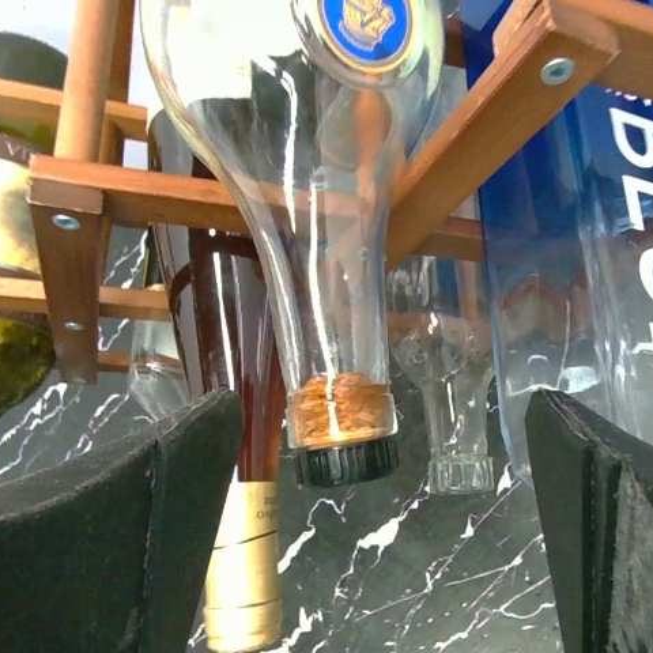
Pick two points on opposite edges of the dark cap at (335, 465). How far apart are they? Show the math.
Real span: about 2.7 cm
Opposite edges: (297, 472), (398, 456)
Span in pixels = sqrt((398 - 297)^2 + (472 - 456)^2) = 102 px
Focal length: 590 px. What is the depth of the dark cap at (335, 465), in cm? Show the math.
Depth = focal length * real span / span in pixels = 590 * 2.7 / 102 = 15.6 cm
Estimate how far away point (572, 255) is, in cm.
17.4
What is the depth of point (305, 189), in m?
0.16
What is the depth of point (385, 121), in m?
0.16
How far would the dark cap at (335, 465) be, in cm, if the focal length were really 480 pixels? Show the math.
Depth = focal length * real span / span in pixels = 480 * 2.7 / 102 = 12.7 cm
